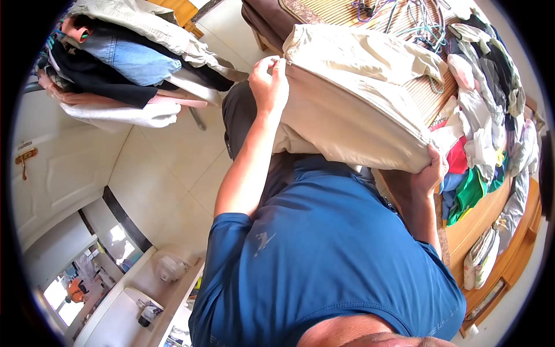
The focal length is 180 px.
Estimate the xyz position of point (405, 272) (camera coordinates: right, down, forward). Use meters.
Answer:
(0.145, 0.115, 0.150)

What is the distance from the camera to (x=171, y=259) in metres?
0.972

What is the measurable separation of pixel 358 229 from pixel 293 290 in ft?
0.382

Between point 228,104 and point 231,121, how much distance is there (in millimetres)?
53

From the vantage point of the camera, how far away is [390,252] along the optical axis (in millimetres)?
177

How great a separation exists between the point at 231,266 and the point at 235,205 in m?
0.136

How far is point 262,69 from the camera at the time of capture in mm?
303

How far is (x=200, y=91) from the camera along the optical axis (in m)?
0.474

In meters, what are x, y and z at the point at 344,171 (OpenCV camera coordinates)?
(0.161, -0.010, 0.439)

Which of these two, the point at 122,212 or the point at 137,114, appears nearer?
the point at 137,114

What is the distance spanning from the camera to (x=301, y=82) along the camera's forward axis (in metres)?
0.366

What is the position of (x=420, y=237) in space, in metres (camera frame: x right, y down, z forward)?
(0.341, 0.153, 0.321)

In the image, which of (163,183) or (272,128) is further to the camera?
(163,183)

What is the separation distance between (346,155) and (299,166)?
12.1cm

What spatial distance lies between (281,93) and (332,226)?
24.7cm

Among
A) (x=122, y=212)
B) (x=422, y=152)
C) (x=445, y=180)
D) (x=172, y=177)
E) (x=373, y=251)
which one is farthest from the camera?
(x=122, y=212)

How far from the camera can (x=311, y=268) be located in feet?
0.576

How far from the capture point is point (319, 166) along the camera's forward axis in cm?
43.9

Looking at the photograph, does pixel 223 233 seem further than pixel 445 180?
No

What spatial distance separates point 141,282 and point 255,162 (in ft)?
4.260

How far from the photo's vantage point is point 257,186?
0.366 meters

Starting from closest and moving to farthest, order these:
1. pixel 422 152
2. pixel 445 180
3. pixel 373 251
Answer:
pixel 373 251 → pixel 422 152 → pixel 445 180

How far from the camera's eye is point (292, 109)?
411mm
